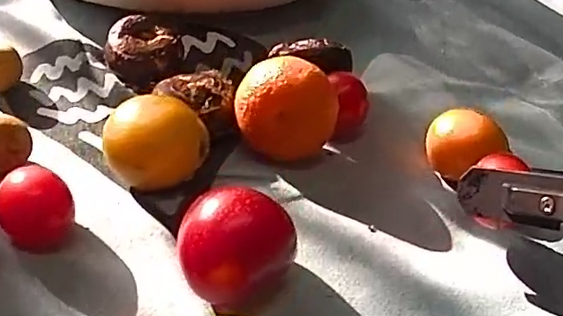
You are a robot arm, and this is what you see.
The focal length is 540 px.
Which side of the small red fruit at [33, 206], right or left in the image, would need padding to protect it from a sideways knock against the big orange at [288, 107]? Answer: right
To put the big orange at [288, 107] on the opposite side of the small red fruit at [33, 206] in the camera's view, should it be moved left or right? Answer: left
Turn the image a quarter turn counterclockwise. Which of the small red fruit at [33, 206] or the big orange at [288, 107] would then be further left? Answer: the big orange
